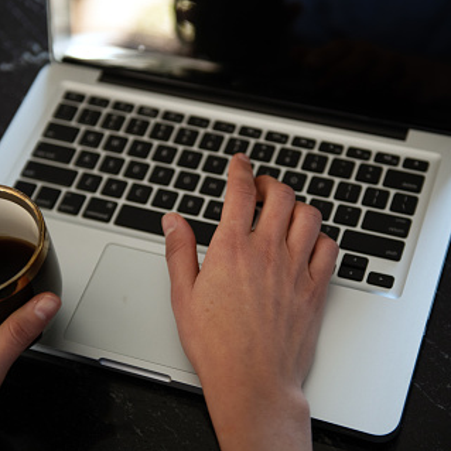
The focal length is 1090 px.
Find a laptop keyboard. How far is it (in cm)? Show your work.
Pixel: (194, 177)
Endpoints: (36, 146), (417, 211)
Apparent size = √((417 − 36)² + (211 − 146)²) = 387 px
Real size ≈ 26.3 cm
Distance from the camera = focal length × real size ÷ apparent size = 1090 × 26.3 ÷ 387 = 74.1 cm
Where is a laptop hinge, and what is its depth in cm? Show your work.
Pixel: (250, 103)
Endpoints: (72, 61), (406, 135)
Apparent size = √((406 − 72)² + (135 − 61)²) = 342 px
Real size ≈ 24.4 cm
Distance from the camera = focal length × real size ÷ apparent size = 1090 × 24.4 ÷ 342 = 77.8 cm
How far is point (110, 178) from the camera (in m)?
0.744
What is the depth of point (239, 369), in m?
0.628
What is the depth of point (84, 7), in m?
0.772
